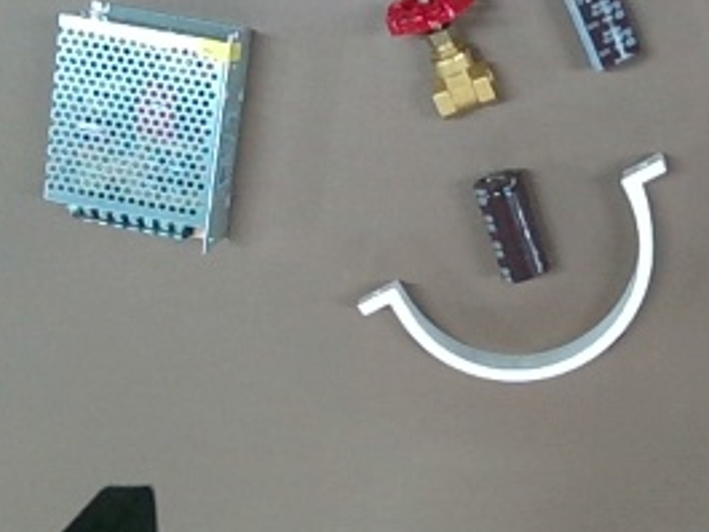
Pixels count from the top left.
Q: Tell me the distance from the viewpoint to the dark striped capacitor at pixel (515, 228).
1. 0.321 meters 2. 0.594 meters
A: 2
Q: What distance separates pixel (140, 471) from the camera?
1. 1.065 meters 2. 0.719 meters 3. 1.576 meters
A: 2
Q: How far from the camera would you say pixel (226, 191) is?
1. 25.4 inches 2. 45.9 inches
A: 1
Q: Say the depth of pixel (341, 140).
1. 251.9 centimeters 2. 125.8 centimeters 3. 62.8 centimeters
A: 3
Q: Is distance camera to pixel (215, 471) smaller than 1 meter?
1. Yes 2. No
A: 1
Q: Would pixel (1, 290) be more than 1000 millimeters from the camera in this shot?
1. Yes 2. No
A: 2
